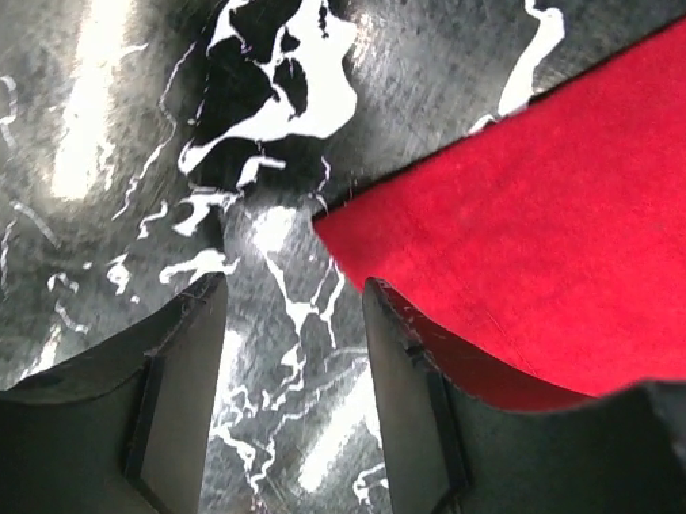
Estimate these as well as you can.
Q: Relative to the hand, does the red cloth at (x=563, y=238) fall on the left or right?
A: Right
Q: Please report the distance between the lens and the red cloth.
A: 16.2 cm
